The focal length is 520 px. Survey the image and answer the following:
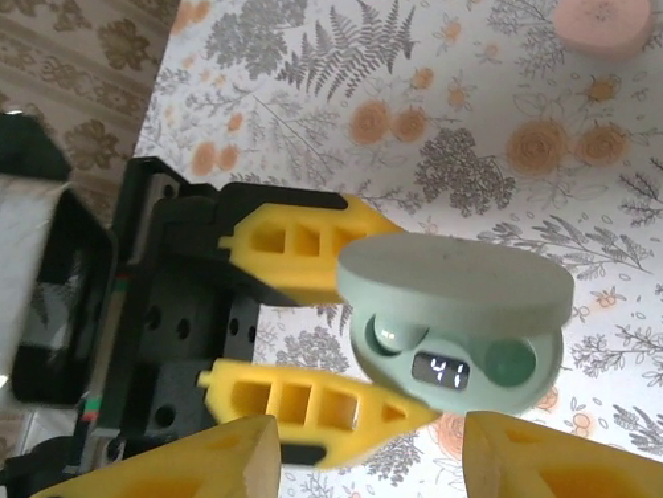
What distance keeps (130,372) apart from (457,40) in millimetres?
357

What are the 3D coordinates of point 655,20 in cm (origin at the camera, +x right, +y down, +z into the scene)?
(20.5, -14.4, 30.8)

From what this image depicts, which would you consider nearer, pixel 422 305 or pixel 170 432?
pixel 422 305

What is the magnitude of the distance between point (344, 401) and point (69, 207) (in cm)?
8.4

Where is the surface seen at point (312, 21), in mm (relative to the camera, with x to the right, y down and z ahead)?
(-18, -223, 505)

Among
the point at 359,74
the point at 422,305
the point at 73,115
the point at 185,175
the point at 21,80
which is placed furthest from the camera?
the point at 73,115

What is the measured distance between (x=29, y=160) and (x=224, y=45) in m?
0.519

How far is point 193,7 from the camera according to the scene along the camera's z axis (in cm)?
64.5

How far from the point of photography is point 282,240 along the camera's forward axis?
0.531 feet

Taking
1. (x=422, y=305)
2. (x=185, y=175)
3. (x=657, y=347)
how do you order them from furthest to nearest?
(x=185, y=175) > (x=657, y=347) > (x=422, y=305)

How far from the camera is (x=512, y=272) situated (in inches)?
4.86

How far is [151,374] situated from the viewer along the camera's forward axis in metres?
0.151

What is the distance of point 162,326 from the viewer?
0.156 metres

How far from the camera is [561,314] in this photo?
11.3cm

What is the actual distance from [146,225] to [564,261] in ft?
0.835

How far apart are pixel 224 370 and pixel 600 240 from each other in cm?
25.7

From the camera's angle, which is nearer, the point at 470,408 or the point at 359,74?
the point at 470,408

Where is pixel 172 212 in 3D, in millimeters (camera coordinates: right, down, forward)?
(-48, -11, 159)

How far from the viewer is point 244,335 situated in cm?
20.0

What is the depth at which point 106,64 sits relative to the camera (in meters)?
0.689

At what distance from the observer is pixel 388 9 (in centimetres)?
44.7

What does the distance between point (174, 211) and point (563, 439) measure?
124 millimetres

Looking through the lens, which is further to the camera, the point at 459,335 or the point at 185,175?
the point at 185,175
